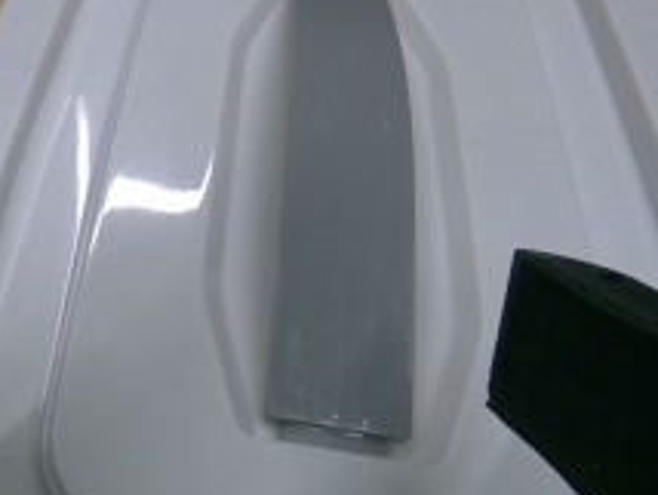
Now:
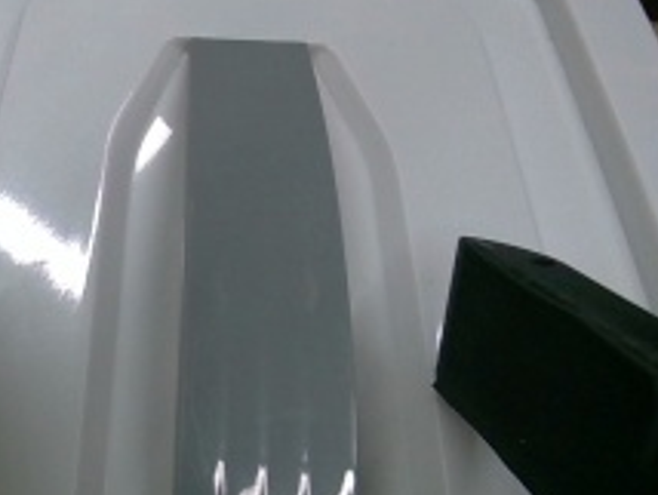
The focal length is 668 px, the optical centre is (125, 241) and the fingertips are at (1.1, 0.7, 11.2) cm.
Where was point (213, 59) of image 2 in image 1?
out of view
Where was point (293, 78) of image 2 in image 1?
[375, 15]
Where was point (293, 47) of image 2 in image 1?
out of view
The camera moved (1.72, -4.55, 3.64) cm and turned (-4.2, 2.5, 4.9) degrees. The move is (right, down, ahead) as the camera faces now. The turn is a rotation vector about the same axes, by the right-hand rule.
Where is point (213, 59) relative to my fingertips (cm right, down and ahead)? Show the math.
In image 1: out of view, so can't triangulate
Depth ≈ 13.5 cm
Right of the camera = (x - centre x) · depth / focal length = (213 - 125) · 13.5 / 668 = 1.8 cm
Down from the camera = (y - centre y) · depth / focal length = (59 - 241) · 13.5 / 668 = -3.7 cm
Offset = (right, down, depth) - fingertips = (1.8, -3.7, 13.5) - (1.1, 0.7, 11.2) = (0.7, -4.4, 2.3) cm
Between the fingers? no
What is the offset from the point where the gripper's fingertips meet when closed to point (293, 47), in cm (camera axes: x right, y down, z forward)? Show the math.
In image 1: out of view, so can't triangulate
Depth ≈ 13.8 cm
Right of the camera = (x - centre x) · depth / focal length = (293 - 125) · 13.8 / 668 = 3.5 cm
Down from the camera = (y - centre y) · depth / focal length = (47 - 241) · 13.8 / 668 = -4.0 cm
Offset = (right, down, depth) - fingertips = (3.5, -4.0, 13.8) - (1.1, 0.7, 11.2) = (2.4, -4.7, 2.6) cm
Between the fingers? no
